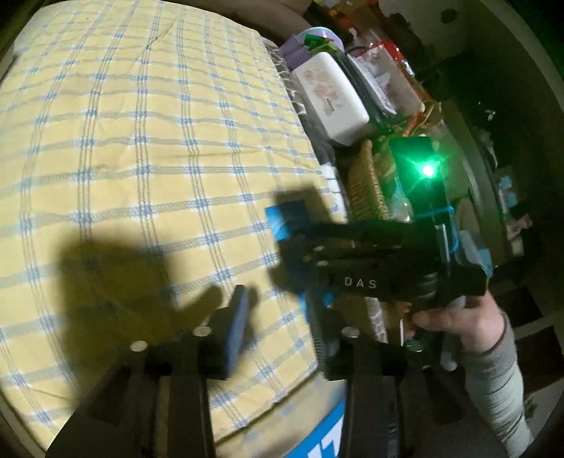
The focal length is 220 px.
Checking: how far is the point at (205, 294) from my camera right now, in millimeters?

142 mm.

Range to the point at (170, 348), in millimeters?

65 mm.

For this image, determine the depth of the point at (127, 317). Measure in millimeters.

100 mm.

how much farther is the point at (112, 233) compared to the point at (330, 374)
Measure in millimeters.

41 mm.

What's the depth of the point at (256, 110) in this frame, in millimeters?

237 mm.

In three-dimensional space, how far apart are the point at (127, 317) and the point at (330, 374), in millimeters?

115 mm.

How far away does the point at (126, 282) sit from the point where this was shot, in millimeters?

107 mm.

